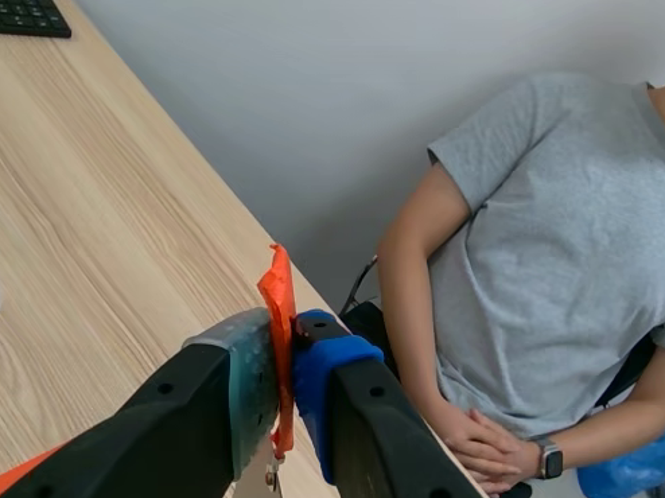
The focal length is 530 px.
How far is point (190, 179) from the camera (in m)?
0.619
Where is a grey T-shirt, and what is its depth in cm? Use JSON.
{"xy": [609, 233], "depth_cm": 74.4}
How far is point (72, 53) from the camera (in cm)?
64.9
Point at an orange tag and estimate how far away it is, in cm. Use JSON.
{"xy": [273, 294], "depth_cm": 12.0}
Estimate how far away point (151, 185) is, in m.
0.583
